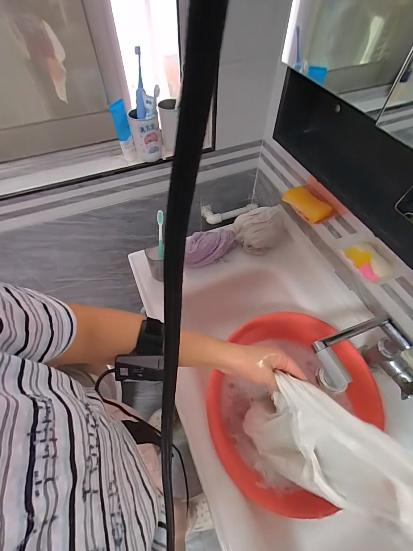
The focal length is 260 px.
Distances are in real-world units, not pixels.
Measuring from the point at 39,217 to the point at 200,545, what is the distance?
135.7 centimetres

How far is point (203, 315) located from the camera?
75.7 centimetres

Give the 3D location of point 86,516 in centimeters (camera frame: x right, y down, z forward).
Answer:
(-9.0, 18.0, 19.6)

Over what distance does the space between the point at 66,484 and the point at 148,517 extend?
0.438 ft

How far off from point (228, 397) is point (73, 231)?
2.306 feet

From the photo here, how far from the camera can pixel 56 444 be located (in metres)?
0.206

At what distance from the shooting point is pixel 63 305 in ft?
1.105

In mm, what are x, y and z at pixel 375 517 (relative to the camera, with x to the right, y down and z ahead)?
(180, 259, 281)

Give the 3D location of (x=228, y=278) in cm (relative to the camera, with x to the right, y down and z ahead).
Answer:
(6.4, 1.0, 75.0)

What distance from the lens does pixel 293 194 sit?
0.670 m

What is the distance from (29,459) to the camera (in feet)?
0.608

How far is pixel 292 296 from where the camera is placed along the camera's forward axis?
746 millimetres

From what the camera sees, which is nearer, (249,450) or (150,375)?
(150,375)

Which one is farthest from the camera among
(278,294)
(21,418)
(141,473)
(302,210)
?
(278,294)

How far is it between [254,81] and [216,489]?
35.56 inches

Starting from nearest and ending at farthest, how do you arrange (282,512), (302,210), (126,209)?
(282,512), (302,210), (126,209)

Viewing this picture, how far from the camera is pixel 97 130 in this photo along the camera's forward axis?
2.725 ft

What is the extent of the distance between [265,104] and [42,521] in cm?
93.1

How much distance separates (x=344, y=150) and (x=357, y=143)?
0.088 feet

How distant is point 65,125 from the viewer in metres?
0.885

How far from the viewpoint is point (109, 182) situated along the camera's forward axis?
0.807 metres

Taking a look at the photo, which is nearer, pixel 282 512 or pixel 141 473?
pixel 141 473

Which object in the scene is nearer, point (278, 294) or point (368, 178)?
point (368, 178)
